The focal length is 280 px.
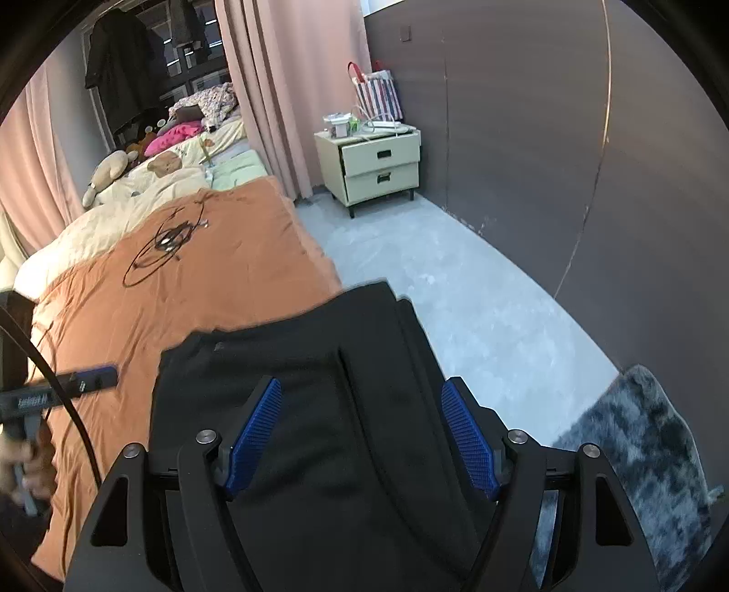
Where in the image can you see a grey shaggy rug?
[638,460]

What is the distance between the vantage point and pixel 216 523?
0.045m

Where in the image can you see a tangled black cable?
[166, 239]

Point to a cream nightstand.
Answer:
[380, 165]

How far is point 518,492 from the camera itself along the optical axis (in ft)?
0.171

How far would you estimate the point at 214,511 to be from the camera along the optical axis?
0.158ft
